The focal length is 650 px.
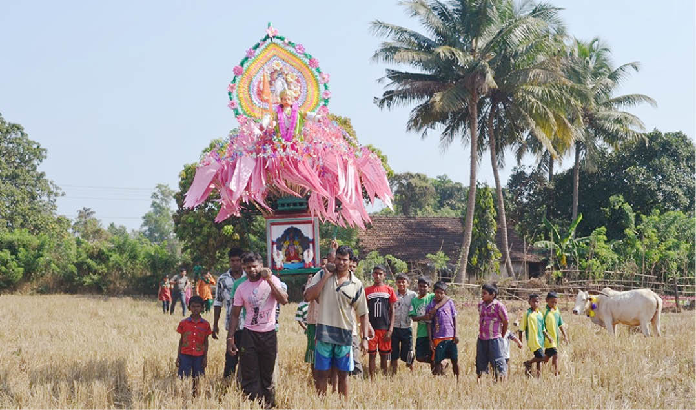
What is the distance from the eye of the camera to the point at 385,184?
7.66 meters

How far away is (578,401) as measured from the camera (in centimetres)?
609

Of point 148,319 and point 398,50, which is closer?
point 148,319

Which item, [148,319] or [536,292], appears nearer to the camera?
[148,319]

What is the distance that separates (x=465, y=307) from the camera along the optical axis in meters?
17.5

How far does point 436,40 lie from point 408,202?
71.2 feet

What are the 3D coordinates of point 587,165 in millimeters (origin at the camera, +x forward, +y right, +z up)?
(28438, 10526, 1743)

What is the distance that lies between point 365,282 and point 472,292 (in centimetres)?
494

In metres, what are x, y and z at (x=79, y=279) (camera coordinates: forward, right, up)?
(28.75, -11.90, -3.31)

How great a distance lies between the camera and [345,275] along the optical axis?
615cm

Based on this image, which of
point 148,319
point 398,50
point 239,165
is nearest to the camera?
point 239,165

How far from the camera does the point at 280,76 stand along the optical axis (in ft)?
25.6

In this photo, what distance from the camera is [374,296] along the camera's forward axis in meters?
7.59

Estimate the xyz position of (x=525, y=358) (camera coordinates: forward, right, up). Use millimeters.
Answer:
(8938, 2453, -2124)

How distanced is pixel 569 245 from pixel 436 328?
1766cm

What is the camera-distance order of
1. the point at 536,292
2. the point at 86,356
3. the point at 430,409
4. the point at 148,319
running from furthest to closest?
1. the point at 536,292
2. the point at 148,319
3. the point at 86,356
4. the point at 430,409

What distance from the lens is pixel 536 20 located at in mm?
21875

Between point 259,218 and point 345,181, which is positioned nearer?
point 345,181

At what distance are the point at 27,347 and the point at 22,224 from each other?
1105 inches

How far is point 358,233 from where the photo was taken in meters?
26.3

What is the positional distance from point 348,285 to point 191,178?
19.1 meters

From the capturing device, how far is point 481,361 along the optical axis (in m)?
7.38

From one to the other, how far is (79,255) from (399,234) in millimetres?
14563
